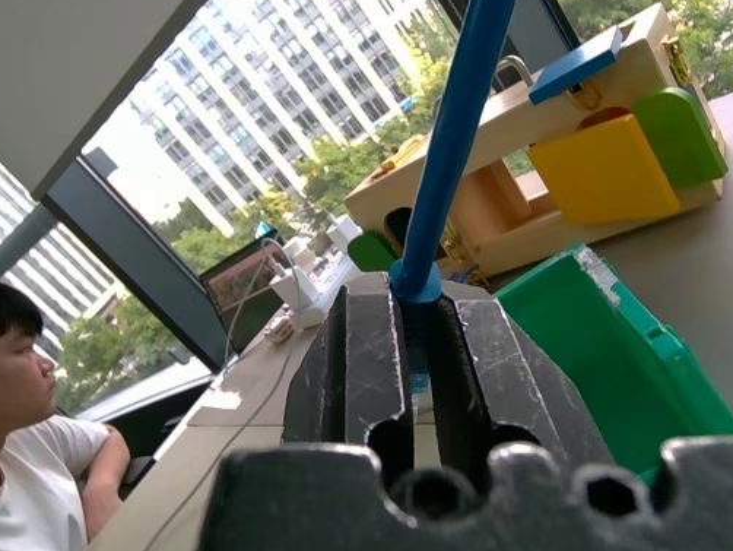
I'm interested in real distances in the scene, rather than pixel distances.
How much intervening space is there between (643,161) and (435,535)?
405 mm

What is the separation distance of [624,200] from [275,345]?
22.63 inches

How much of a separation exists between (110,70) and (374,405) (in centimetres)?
110.8

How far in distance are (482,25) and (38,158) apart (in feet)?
4.432

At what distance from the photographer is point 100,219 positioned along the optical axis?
142.5 cm

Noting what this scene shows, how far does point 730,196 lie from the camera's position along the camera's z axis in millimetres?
438

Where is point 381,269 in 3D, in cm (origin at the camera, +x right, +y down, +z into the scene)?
(1.7, -0.7, 60.8)

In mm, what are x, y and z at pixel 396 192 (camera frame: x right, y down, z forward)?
(30, -83, 573)

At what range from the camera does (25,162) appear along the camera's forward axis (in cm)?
122.4

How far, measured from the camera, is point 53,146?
1.169 metres

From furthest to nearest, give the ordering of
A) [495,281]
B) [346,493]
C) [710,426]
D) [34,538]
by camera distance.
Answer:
[34,538] → [495,281] → [710,426] → [346,493]

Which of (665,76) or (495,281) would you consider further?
(495,281)

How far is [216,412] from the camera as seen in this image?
81.4cm

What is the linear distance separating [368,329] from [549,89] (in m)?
0.380

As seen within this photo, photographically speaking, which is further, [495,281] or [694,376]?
[495,281]

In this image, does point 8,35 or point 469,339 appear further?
point 8,35

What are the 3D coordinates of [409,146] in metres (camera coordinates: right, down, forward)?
(0.046, -0.137, 0.612)

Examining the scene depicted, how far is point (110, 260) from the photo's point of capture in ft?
4.717

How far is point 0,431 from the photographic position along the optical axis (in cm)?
79.2

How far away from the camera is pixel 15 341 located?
2.583 feet

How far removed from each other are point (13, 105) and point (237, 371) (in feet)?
2.500

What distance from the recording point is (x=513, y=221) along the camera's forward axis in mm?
597

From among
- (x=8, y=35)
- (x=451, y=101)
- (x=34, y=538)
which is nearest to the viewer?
(x=451, y=101)
